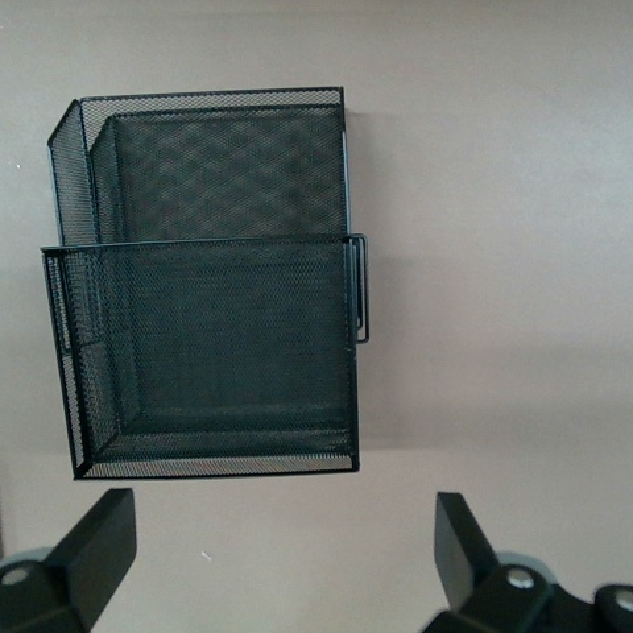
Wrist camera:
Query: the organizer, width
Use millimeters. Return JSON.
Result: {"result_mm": 262}
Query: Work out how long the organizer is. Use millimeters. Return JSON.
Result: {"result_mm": 378}
